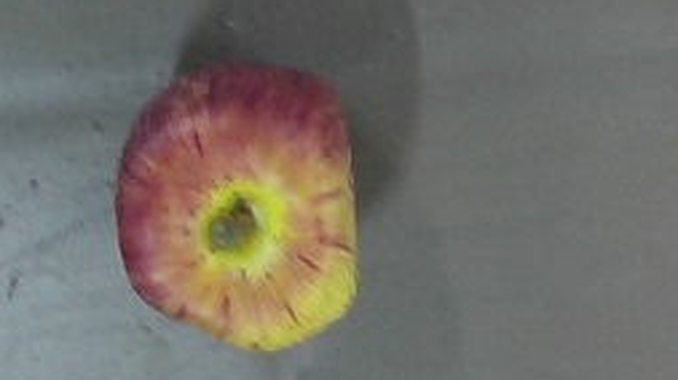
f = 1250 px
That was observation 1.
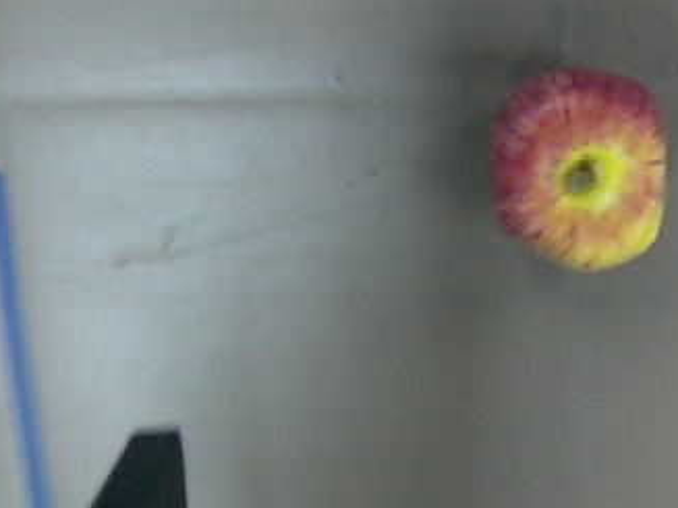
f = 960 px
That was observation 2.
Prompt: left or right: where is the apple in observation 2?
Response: right

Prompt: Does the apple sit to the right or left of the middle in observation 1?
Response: left

